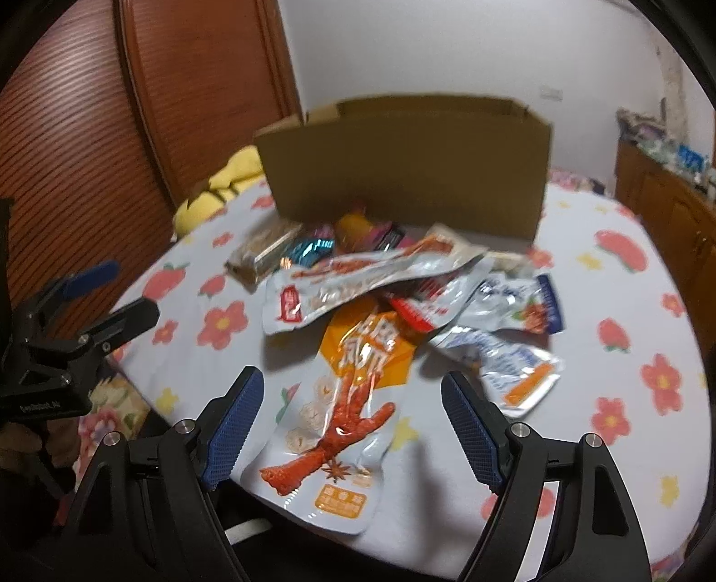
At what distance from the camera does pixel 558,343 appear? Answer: 153 mm
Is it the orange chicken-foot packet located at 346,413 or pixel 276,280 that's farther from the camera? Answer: Pixel 276,280
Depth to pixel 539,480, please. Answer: 46 mm
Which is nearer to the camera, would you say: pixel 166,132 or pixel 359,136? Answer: Pixel 359,136
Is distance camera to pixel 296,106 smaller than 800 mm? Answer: No
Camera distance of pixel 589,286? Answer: 180 mm
